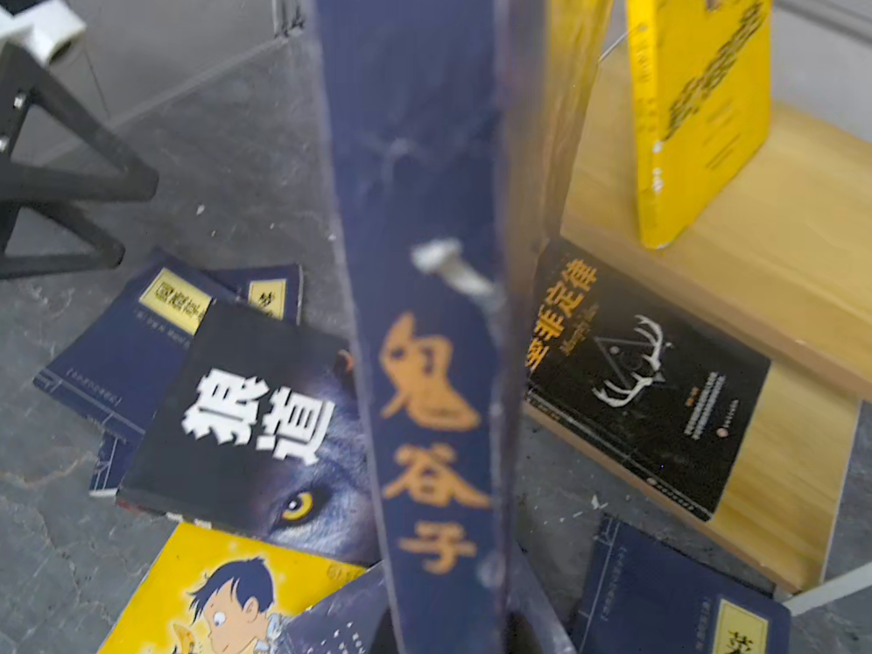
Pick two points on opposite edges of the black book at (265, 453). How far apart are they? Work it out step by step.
True span: about 14.4 cm
Edge pixels: (245, 536), (298, 326)
Apparent span = sqrt((298 - 245)^2 + (536 - 326)^2) = 217 px
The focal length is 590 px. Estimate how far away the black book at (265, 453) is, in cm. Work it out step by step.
Distance from the camera = focal length * true span / apparent span = 590 * 14.4 / 217 = 39.2 cm
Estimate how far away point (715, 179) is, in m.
0.331
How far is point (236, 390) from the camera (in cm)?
41.6
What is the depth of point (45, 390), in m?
0.423
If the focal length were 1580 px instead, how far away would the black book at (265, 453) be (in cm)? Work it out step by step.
Distance from the camera = focal length * true span / apparent span = 1580 * 14.4 / 217 = 104.8 cm
